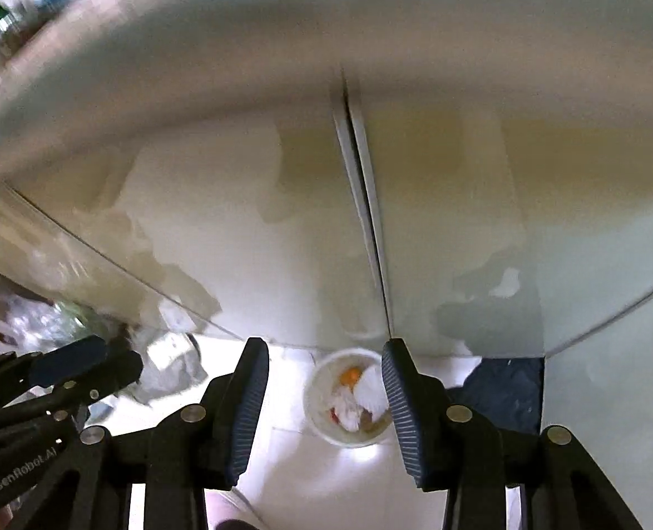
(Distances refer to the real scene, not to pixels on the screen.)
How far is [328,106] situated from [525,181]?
0.098m

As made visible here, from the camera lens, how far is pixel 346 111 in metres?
0.116

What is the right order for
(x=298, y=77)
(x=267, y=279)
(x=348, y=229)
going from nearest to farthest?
1. (x=298, y=77)
2. (x=348, y=229)
3. (x=267, y=279)

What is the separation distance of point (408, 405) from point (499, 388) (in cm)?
65.1

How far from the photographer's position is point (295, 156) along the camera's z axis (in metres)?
0.149

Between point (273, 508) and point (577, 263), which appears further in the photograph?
point (273, 508)

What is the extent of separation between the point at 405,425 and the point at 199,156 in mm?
142

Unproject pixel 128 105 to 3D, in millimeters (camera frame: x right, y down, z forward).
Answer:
(-81, -66, 112)

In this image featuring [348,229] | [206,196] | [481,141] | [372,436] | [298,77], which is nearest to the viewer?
[298,77]

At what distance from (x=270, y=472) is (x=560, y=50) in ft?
2.655

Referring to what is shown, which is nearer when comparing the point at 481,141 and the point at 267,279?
the point at 481,141

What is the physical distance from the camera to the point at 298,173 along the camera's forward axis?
0.528 ft

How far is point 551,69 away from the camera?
72 millimetres

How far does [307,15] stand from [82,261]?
1.510 ft

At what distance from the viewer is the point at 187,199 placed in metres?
0.191

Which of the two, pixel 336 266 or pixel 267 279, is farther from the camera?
pixel 267 279

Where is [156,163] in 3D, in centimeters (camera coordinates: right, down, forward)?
(-8.8, -5.2, 15.5)

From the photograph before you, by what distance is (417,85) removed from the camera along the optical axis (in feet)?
0.321

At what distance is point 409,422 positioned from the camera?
80 mm

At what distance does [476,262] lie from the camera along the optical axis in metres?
0.228

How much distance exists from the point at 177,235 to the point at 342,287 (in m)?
0.155

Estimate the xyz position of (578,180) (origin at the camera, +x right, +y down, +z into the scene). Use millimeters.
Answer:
(120, -40, 126)

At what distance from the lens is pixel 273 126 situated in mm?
128
